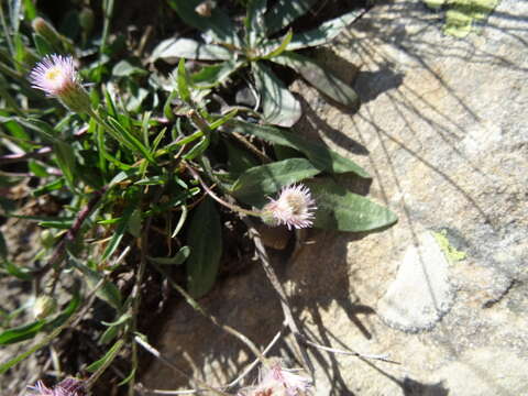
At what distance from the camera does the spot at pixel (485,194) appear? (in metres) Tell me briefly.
Roughly 0.213 meters.

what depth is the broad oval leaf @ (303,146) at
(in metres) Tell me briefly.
Close to 0.235 meters.

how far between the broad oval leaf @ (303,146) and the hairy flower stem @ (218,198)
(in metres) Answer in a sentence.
I get 0.032 meters.

